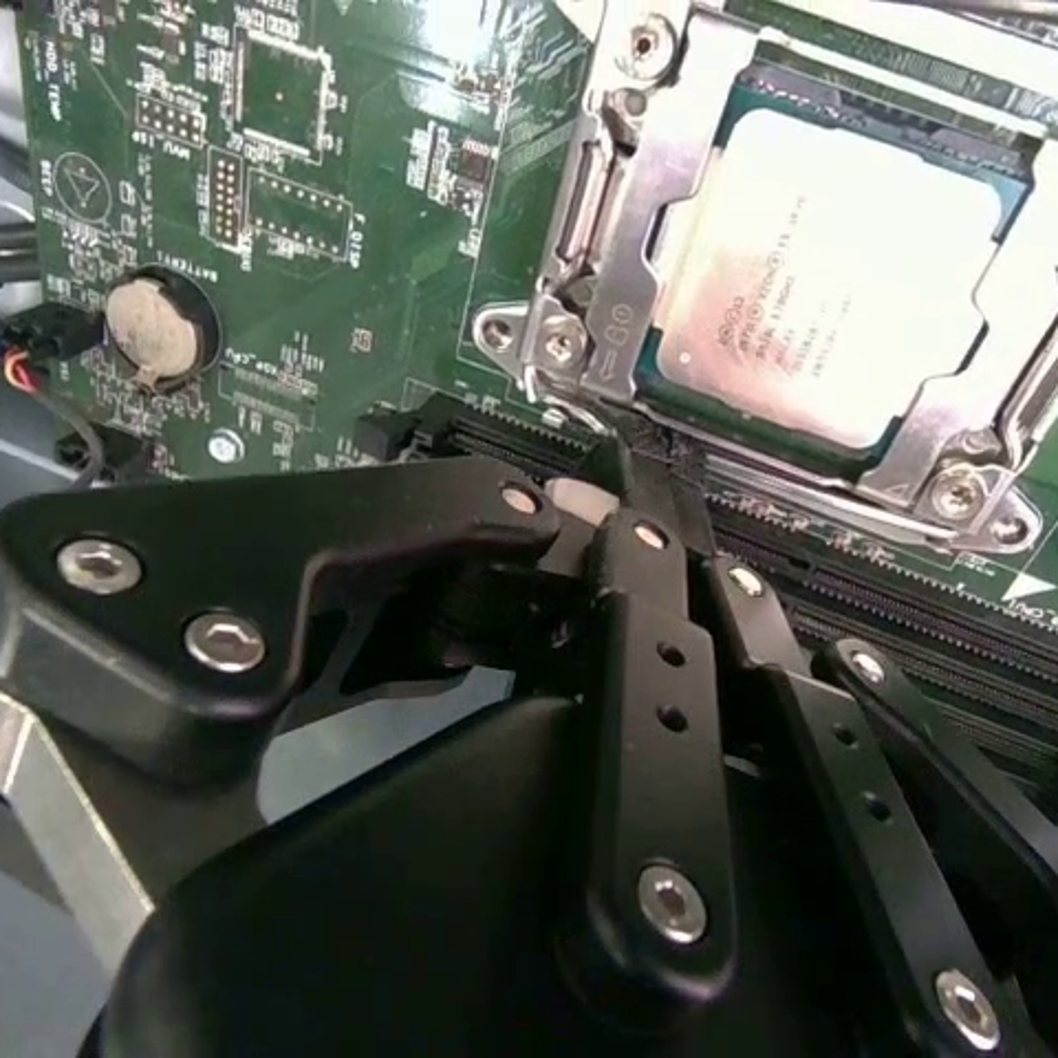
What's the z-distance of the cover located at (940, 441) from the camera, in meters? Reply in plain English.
The distance between the lens and the cover located at (940, 441) is 0.137 meters.
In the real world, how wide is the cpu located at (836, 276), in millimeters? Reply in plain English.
For the cpu located at (836, 276), the width is 44 millimeters.
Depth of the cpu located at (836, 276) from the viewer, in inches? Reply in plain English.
The camera sees the cpu located at (836, 276) at a depth of 5.0 inches.
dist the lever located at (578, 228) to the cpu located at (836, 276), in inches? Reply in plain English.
Taking depth into account, the lever located at (578, 228) and the cpu located at (836, 276) are 1.6 inches apart.
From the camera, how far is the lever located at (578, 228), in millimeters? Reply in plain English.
Looking through the camera, the lever located at (578, 228) is about 135 millimeters away.
